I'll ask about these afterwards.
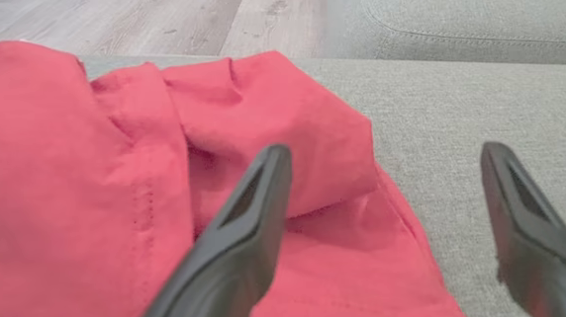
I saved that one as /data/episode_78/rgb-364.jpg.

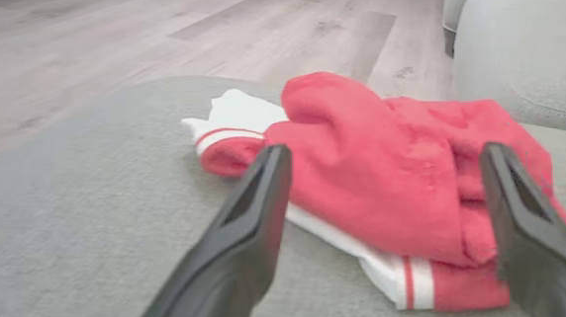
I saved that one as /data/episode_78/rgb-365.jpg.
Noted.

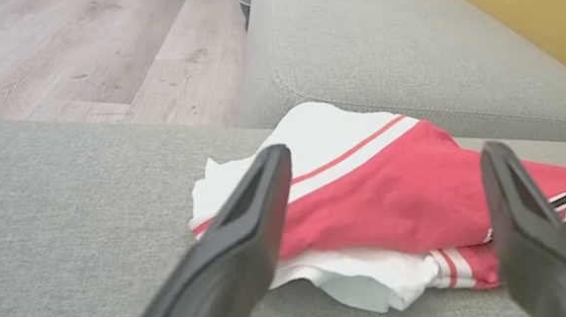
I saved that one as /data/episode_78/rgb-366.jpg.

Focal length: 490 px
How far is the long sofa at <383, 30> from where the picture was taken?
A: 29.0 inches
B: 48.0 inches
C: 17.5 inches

A

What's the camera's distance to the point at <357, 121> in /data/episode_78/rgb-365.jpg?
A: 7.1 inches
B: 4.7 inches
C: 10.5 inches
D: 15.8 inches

C

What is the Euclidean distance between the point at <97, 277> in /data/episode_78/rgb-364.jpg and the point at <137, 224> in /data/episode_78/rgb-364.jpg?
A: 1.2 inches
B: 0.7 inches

B

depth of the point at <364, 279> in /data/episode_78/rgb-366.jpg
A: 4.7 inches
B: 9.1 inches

B

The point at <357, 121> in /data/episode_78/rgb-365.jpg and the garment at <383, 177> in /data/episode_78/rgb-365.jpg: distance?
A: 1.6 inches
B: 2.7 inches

A

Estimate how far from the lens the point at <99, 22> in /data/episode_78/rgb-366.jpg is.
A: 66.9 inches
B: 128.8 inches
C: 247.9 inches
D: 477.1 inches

A

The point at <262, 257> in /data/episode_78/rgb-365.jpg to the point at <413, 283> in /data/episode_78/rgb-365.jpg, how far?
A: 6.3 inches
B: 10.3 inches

A

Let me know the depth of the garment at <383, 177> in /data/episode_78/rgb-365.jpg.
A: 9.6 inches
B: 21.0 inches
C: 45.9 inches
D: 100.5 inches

A

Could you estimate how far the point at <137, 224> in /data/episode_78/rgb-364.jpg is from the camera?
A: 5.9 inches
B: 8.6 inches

A

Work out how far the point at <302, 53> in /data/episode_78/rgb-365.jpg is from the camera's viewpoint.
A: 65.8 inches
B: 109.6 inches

A

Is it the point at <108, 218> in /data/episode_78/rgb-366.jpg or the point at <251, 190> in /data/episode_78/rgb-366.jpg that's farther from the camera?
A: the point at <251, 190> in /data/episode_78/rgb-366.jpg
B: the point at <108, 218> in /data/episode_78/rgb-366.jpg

B

